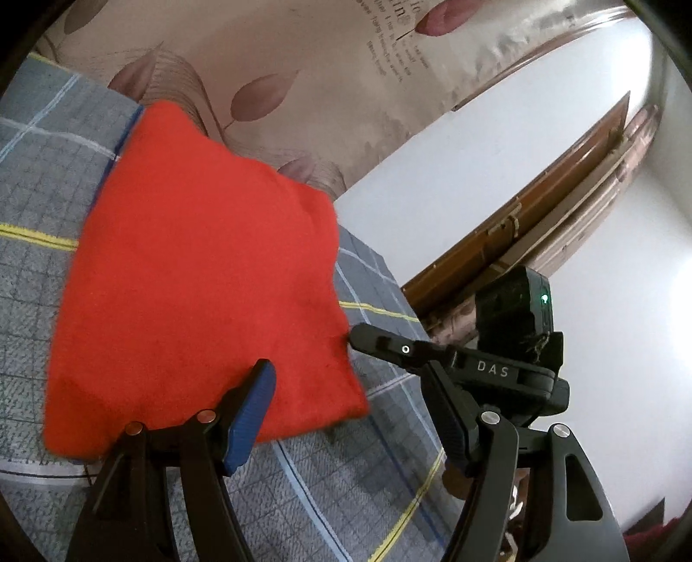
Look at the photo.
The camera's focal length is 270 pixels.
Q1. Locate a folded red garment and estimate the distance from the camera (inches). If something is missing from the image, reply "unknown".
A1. column 203, row 276, 4.4 inches

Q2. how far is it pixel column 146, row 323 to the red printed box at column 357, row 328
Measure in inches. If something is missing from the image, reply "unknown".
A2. unknown

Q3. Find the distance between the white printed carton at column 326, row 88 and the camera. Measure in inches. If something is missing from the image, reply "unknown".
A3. unknown

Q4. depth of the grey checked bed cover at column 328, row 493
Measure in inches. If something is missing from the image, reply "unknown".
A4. 4.8 inches

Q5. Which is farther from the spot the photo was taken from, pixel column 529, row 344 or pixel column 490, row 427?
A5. pixel column 529, row 344

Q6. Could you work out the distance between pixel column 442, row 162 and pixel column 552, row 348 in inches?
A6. 17.8 inches

